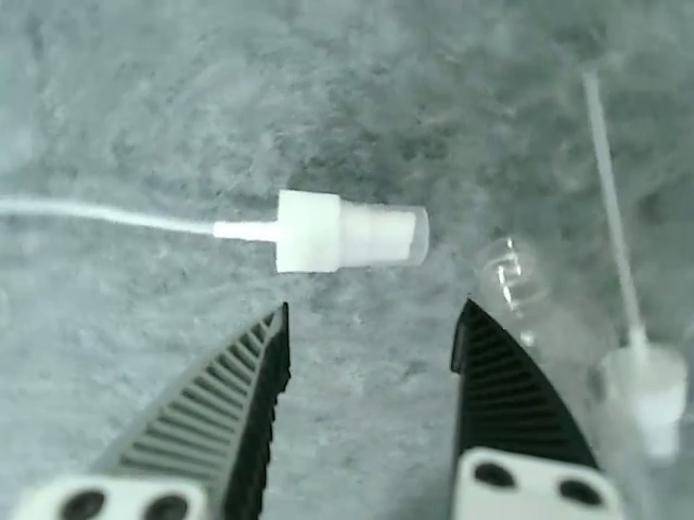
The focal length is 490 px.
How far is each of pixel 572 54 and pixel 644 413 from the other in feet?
0.380

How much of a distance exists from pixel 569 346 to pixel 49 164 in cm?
16.9

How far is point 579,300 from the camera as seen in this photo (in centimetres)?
15.6

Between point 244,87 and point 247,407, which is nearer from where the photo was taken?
point 247,407

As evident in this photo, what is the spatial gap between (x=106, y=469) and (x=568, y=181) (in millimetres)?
131

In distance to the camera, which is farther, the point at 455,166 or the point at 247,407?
the point at 455,166

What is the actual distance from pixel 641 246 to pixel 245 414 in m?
0.126

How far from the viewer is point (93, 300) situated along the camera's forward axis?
15.7cm

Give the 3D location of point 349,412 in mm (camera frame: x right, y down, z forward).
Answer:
(1, 53, 176)

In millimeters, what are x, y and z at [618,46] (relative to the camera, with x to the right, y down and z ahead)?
(69, -56, 125)

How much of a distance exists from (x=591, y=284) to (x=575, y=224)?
2.2 cm

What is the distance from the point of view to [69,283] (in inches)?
6.07

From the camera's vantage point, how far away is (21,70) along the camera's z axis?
0.430 ft

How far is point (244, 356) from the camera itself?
110 millimetres

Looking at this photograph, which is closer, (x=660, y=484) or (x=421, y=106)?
(x=421, y=106)

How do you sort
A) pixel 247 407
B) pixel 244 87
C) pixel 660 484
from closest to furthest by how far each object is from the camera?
pixel 247 407 → pixel 244 87 → pixel 660 484

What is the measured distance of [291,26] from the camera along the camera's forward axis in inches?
4.90

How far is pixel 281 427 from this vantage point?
7.03 inches

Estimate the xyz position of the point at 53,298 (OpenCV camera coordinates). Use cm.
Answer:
(-9.3, 1.0, 15.6)

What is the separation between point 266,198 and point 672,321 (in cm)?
13.6

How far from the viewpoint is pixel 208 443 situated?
0.085m

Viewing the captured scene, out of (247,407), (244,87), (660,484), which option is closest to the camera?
(247,407)

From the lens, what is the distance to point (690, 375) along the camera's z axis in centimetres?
17.0
